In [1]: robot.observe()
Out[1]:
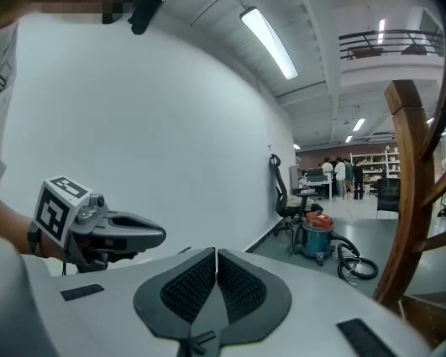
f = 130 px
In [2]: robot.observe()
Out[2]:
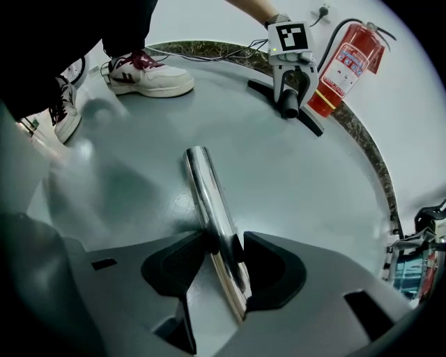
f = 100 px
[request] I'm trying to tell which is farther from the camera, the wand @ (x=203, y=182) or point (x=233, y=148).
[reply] The farther one is point (x=233, y=148).
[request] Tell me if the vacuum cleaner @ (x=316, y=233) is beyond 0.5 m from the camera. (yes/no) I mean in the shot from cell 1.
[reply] Yes.
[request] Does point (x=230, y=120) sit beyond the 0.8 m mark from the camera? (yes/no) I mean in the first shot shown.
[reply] Yes.
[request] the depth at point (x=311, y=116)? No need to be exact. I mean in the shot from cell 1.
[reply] Somewhere near 3.3 m.
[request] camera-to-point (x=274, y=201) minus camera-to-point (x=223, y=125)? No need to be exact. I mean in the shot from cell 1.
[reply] by 0.8 m
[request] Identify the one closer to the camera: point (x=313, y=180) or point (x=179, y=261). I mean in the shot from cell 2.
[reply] Point (x=179, y=261), by the look of it.
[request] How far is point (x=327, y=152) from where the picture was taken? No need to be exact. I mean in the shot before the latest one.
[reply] It's 4.6 m away.
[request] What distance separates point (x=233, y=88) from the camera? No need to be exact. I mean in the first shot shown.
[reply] Roughly 1.3 m from the viewpoint.
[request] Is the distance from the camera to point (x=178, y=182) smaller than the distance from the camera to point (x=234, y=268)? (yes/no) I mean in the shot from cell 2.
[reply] No.
